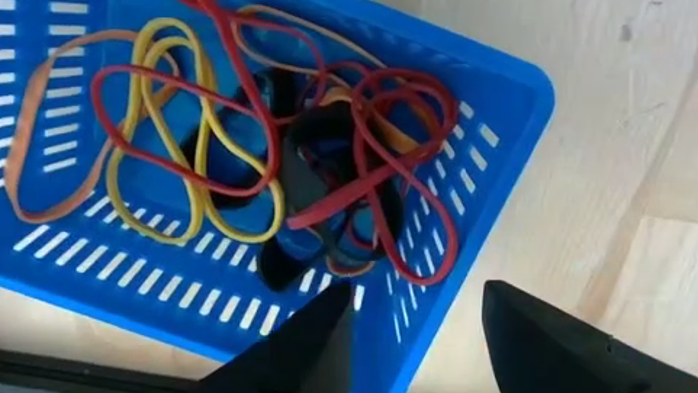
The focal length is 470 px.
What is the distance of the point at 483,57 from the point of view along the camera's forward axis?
0.098 metres

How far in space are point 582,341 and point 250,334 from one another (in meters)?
0.110

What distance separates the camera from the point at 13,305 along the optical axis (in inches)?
8.84

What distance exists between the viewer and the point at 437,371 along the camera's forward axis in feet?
0.694

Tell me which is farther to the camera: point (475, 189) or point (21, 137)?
point (21, 137)

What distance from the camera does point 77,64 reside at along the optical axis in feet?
0.545

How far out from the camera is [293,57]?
156 millimetres

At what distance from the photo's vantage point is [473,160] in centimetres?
12.6

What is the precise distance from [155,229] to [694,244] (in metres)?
0.204

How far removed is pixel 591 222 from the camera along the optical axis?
0.174 meters

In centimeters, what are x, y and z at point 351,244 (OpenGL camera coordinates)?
(0.1, -1.7, -16.4)

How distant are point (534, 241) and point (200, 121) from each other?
0.132 meters

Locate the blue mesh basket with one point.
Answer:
(491,108)

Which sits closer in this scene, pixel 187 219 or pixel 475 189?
pixel 475 189

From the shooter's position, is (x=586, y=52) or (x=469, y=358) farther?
(x=469, y=358)

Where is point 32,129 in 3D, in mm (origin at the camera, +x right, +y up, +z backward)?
(-102, 22, -158)

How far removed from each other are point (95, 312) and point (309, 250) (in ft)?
0.224

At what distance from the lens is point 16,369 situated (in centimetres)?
23.3
